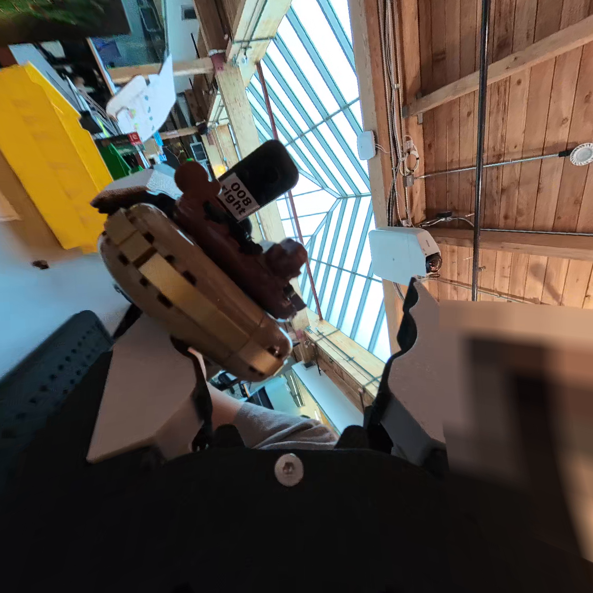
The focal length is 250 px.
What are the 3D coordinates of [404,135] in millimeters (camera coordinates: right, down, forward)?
(1082, -1618, 2494)

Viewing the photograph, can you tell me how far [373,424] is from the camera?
0.107 meters

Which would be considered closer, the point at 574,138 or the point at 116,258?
the point at 116,258

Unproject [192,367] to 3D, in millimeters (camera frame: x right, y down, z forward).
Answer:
(-32, 22, 77)

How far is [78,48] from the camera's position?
126.85 inches

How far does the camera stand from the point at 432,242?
6.994 feet

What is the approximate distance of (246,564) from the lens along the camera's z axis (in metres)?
0.039

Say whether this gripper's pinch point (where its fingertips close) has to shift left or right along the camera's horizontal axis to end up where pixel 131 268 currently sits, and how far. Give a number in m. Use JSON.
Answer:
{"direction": "left", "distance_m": 0.051}

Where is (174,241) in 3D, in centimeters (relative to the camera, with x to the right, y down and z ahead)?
(-3.9, -1.8, 8.0)

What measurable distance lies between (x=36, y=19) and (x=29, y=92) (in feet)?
0.326

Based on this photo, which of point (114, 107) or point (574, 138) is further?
point (574, 138)

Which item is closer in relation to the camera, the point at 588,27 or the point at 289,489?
the point at 289,489

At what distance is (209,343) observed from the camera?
8.5cm

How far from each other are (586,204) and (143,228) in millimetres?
2752

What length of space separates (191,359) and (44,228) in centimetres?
56.2

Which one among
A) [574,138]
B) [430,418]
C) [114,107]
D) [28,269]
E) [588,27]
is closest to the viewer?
[430,418]

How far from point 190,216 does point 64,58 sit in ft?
17.842

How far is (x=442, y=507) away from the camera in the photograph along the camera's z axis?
45 mm

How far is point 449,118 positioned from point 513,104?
522mm

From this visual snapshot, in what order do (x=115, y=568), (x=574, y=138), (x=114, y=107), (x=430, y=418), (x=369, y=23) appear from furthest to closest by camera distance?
(x=369, y=23)
(x=574, y=138)
(x=114, y=107)
(x=430, y=418)
(x=115, y=568)

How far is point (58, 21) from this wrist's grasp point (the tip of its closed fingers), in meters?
0.556

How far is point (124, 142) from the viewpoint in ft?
3.378

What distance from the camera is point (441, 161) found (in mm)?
2548

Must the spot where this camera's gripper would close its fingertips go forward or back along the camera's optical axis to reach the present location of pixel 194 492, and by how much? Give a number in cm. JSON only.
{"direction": "back", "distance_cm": 10.6}

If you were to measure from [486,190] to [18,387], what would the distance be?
9.976 feet

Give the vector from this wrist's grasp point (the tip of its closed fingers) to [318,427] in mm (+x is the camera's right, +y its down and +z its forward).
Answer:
(38, 236, 268)

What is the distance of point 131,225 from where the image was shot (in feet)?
0.266
